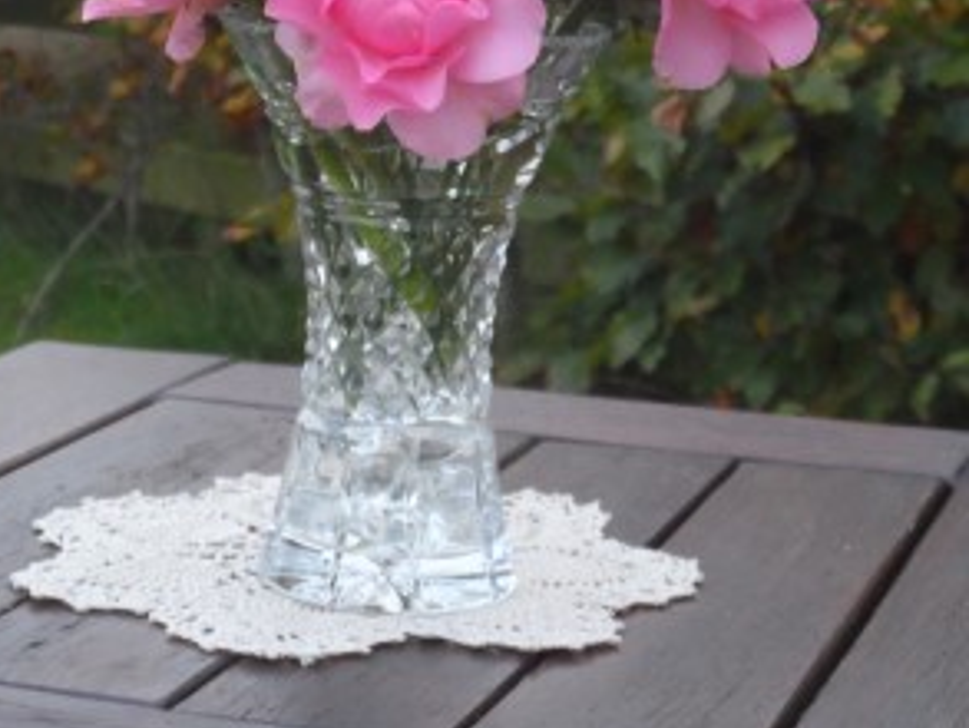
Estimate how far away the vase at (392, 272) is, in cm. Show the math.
Endpoints: (540, 58), (505, 584)
Real size ~ 17.9 cm
Size in the image = sqrt((540 - 505)**2 + (584 - 58)**2) = 527 px
Focal length ~ 3120 px
Depth = focal length * real size / size in the image = 3120 * 17.9 / 527 = 106.0 cm
